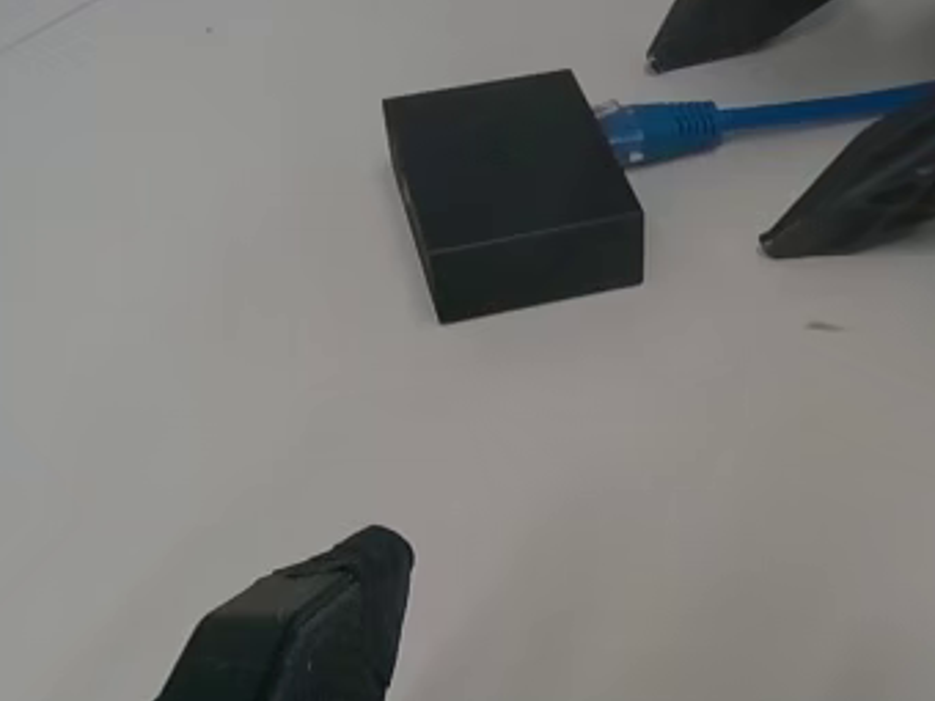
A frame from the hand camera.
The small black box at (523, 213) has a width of 0.043 metres.
